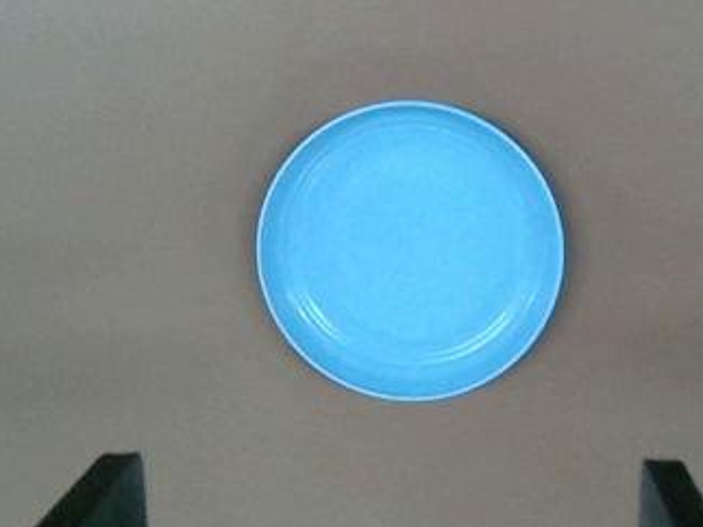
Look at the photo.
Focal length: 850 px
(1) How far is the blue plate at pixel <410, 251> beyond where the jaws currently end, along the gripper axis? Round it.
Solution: 0.40 m
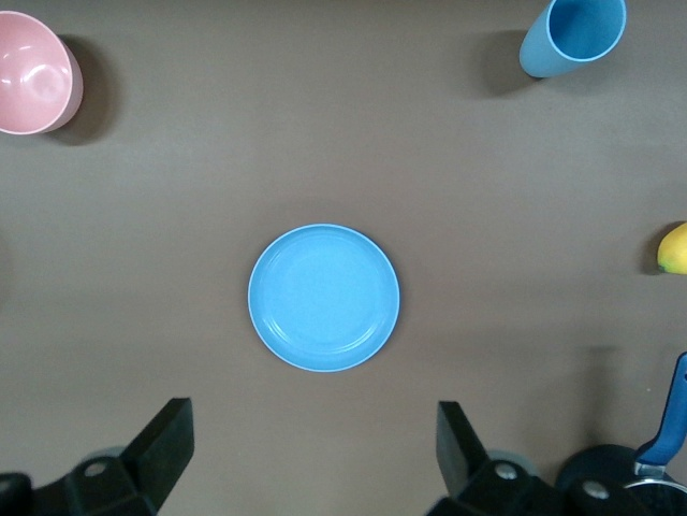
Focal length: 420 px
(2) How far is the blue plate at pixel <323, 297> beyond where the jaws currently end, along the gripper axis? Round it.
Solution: 0.40 m
